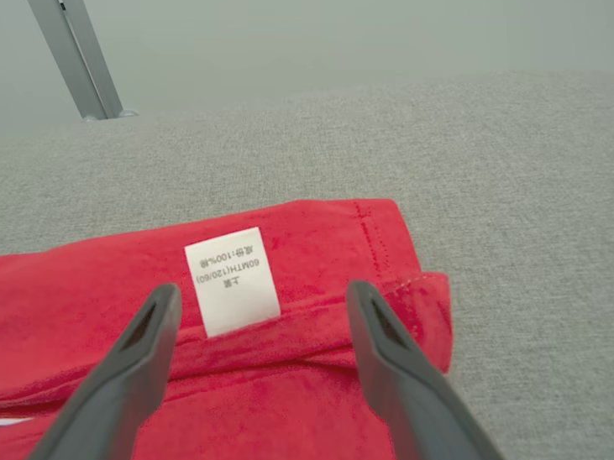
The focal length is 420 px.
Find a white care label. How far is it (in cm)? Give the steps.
Pixel: (227, 258)
Edges: (195, 292), (271, 271)
Size in the image = sqrt((271 - 195)^2 + (292 - 271)^2) = 79 px
Physical size ≈ 2.7 cm
Depth = focal length * physical size / size in the image = 420 * 2.7 / 79 = 14.4 cm
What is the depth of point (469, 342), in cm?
15.9
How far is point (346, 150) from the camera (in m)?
0.264
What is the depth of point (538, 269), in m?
0.178
